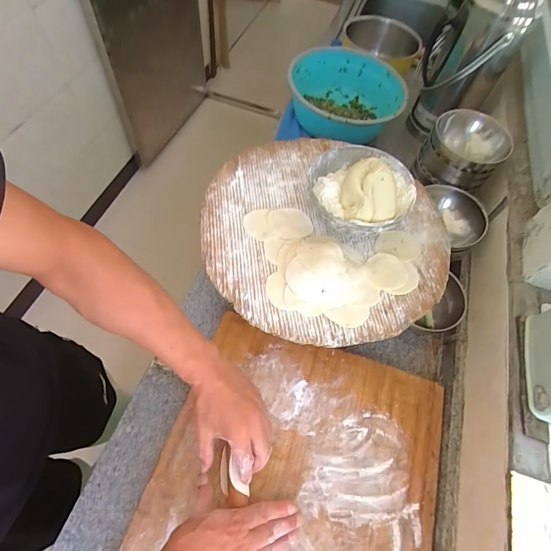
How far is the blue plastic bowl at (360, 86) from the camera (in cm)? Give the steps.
Edges: (291, 94), (408, 94)
True span ≈ 30.0 cm
Span in the image = 408 - 291 = 117 px
Focal length ≈ 330 px
Distance = focal length * true span / span in the image = 330 * 30.0 / 117 = 84.6 cm
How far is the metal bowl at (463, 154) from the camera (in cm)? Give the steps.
Edges: (419, 150), (512, 150)
True span ≈ 18.5 cm
Span in the image = 512 - 419 = 93 px
Distance = focal length * true span / span in the image = 330 * 18.5 / 93 = 65.6 cm
